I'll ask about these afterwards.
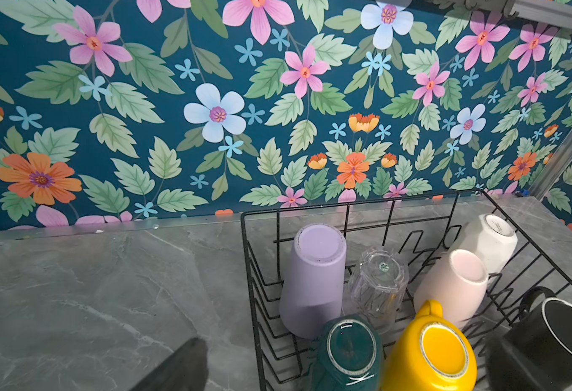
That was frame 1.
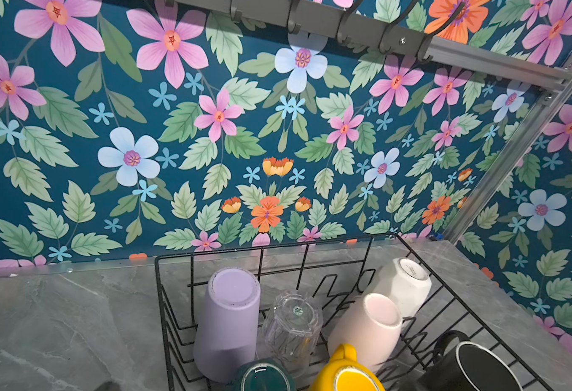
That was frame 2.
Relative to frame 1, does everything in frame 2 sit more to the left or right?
left
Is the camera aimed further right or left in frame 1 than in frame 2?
left
